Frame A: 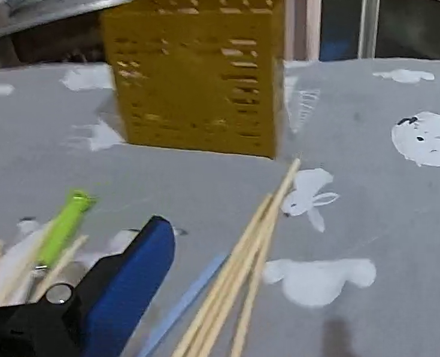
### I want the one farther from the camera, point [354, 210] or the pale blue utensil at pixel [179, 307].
point [354, 210]

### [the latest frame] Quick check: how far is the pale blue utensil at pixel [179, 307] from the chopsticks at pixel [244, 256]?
5.7 cm

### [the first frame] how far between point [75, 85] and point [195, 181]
26.6 cm

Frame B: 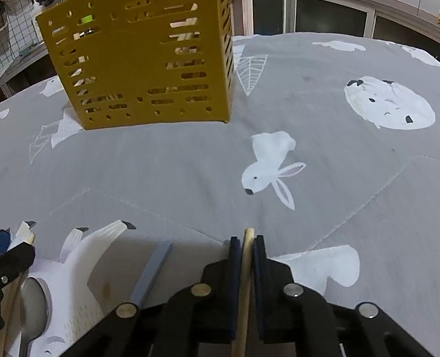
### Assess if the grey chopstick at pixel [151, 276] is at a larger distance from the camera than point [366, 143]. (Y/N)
N

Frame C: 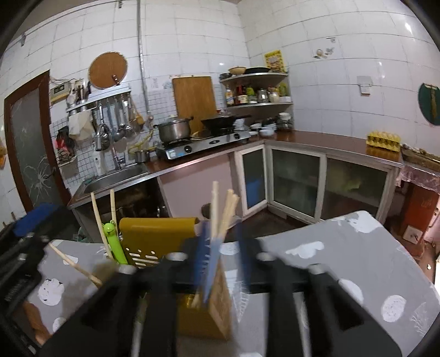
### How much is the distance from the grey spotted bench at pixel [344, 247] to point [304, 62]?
174.1 cm

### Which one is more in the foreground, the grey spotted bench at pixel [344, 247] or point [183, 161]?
the grey spotted bench at pixel [344, 247]

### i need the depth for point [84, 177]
112.7 cm

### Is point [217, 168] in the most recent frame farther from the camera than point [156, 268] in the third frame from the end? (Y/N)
Y

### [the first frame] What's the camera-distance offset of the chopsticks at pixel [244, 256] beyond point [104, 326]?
16.1 cm

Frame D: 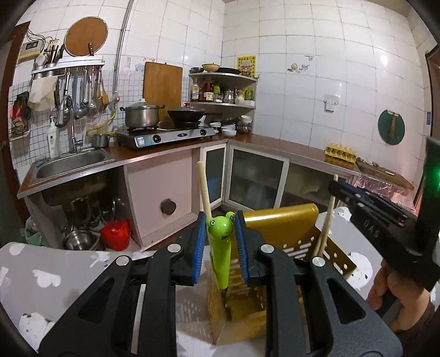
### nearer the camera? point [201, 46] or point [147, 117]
point [147, 117]

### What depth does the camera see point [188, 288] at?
21.7 cm

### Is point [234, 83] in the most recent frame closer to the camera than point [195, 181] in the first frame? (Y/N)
N

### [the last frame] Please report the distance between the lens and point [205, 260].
27.1 cm

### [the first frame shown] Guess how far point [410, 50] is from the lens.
129.8 cm

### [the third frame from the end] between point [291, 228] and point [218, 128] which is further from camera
point [218, 128]

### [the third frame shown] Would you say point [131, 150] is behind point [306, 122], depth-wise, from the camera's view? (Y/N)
N

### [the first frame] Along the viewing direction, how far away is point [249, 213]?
27.3 cm

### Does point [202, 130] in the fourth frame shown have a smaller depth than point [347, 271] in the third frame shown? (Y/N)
N

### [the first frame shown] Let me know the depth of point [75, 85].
46.6 cm

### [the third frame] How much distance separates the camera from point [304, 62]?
123.5 cm

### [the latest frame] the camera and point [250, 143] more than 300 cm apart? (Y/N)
N

